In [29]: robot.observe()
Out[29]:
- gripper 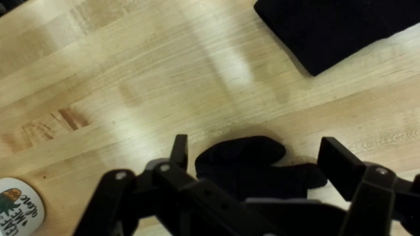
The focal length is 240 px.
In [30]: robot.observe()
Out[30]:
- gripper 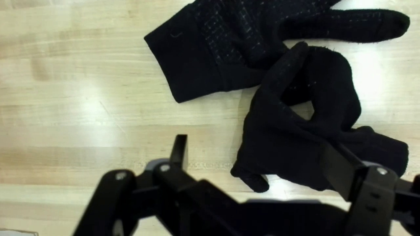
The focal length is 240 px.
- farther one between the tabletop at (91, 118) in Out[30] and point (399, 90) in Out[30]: the tabletop at (91, 118) in Out[30]
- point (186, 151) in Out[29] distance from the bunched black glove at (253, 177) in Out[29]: 97 millimetres
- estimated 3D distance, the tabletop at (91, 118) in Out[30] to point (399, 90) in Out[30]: 315 millimetres
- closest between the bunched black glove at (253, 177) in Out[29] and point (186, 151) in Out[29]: point (186, 151) in Out[29]
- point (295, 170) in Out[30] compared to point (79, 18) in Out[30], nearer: point (295, 170) in Out[30]
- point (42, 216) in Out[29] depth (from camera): 295 millimetres
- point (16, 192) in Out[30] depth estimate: 322 millimetres
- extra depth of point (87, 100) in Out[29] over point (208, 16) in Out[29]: 46 millimetres
